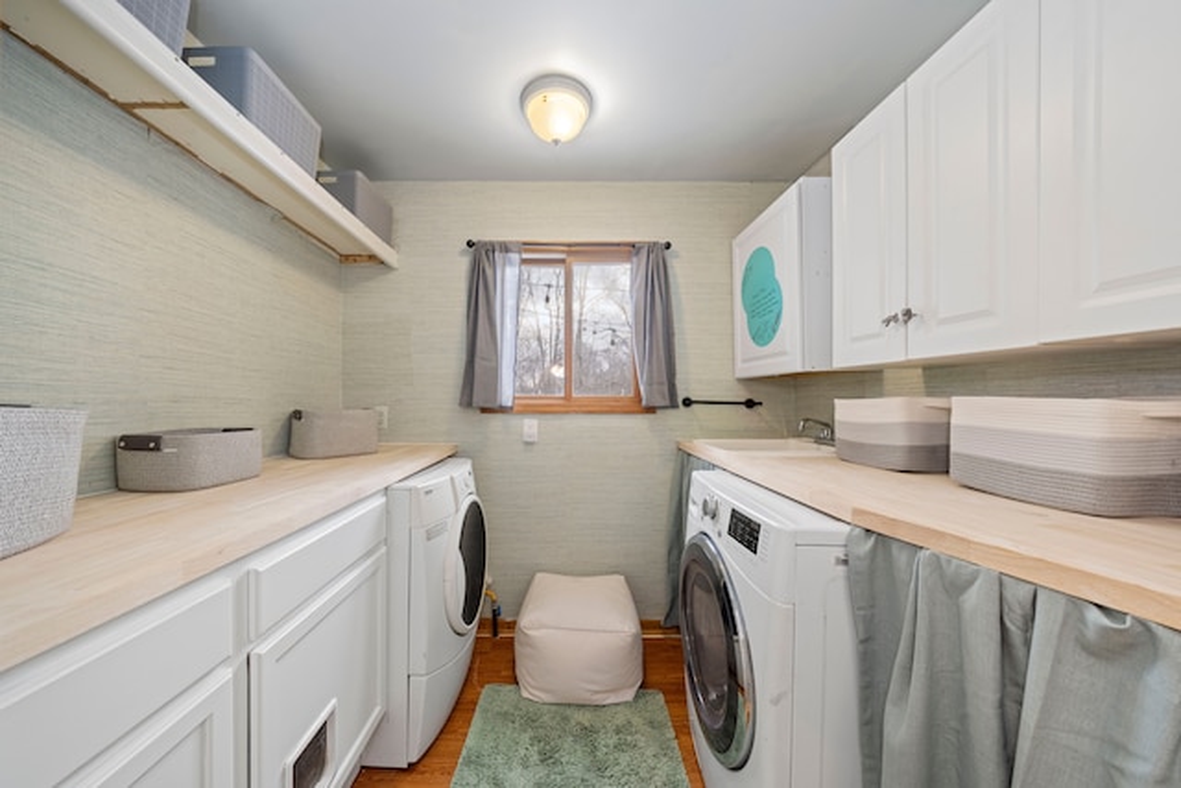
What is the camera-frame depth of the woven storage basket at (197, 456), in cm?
104.5
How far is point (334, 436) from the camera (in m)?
1.703
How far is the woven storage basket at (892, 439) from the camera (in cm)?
120.0
